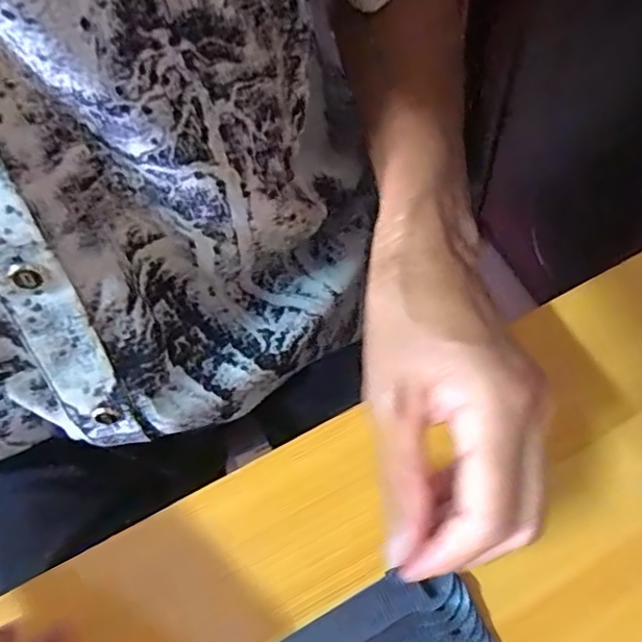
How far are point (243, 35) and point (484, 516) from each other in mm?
177

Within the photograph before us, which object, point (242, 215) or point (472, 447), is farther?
point (242, 215)

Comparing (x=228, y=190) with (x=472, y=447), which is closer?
(x=472, y=447)

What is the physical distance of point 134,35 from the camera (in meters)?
0.190

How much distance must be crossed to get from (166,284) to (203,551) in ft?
0.409

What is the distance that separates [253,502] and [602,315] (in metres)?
0.202

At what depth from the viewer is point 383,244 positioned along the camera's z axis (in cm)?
24.4

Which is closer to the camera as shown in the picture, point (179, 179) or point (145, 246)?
point (179, 179)

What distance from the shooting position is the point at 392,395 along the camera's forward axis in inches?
8.32

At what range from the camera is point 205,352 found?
30.8 cm

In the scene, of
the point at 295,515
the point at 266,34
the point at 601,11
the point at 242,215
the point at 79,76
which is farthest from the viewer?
the point at 601,11

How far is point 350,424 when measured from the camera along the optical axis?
296 mm

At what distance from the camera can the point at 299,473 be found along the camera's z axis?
290mm

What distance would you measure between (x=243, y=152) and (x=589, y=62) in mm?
383

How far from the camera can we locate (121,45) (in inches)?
7.40

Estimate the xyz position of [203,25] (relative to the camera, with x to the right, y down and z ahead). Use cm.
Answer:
(-3.2, -8.6, 20.4)

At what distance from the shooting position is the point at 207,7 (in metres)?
0.202

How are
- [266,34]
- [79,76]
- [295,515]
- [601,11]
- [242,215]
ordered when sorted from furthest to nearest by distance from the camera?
1. [601,11]
2. [295,515]
3. [242,215]
4. [266,34]
5. [79,76]

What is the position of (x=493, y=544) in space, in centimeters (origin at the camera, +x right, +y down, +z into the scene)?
(6.0, 7.7, 18.9)

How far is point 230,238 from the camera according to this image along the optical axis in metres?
0.270

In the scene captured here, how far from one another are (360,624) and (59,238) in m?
0.193

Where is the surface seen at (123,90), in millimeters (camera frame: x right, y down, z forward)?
(-53, -63, 193)

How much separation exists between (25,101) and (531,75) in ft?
1.429
